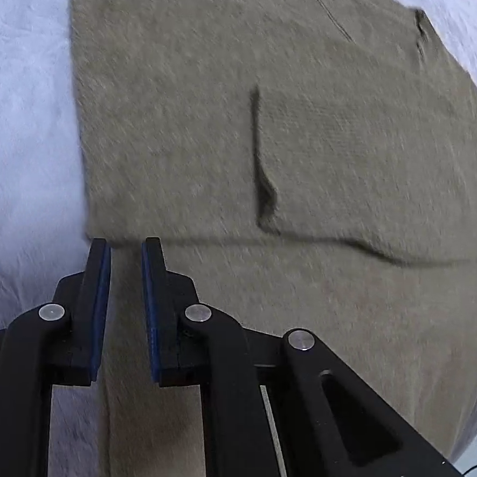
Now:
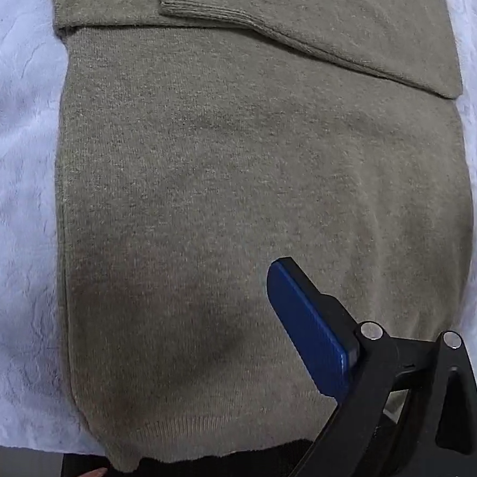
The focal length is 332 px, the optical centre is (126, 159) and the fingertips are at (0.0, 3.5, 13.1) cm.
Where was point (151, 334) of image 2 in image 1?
out of view
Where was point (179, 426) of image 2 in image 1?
out of view
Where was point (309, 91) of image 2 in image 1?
[397, 319]
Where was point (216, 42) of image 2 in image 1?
[318, 264]
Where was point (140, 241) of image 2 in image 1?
out of view
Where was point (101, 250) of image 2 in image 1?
out of view
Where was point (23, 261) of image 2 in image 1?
out of view
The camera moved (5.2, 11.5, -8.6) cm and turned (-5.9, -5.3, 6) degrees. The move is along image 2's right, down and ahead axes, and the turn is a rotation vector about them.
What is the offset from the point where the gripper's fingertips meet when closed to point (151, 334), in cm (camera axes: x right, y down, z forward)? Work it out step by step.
In image 1: out of view, so can't triangulate
Depth by eye ~ 18.9 cm
Right of the camera ~ 1.6 cm
Down from the camera ~ 11.0 cm
From the fingertips = (right, down, depth) - fingertips = (1.6, 11.0, 18.9) - (0.0, 3.5, 13.1) = (1.6, 7.5, 5.8) cm
Between the fingers? no
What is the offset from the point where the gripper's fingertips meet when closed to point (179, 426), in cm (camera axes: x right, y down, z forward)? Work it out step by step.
In image 1: out of view, so can't triangulate
Depth by eye ~ 17.2 cm
Right of the camera ~ 3.6 cm
Down from the camera ~ 18.3 cm
From the fingertips = (right, down, depth) - fingertips = (3.6, 18.3, 17.2) - (0.0, 3.5, 13.1) = (3.6, 14.8, 4.1) cm
Between the fingers? no
